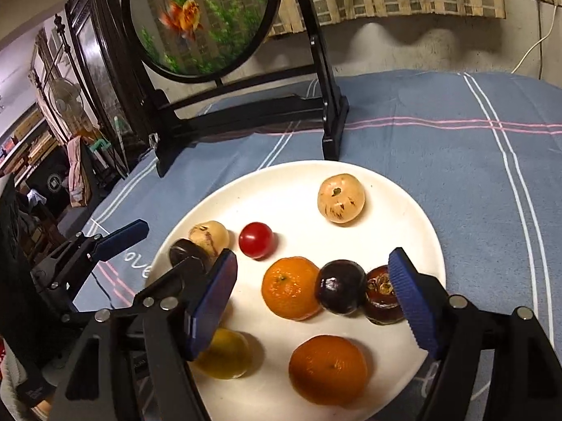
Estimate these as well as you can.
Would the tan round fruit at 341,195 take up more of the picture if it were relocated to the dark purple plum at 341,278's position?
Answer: Yes.
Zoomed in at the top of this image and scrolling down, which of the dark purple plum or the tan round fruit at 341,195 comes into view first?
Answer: The tan round fruit.
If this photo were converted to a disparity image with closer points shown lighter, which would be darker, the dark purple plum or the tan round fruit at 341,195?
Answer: The tan round fruit.
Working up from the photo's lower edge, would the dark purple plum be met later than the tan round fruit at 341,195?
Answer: No.
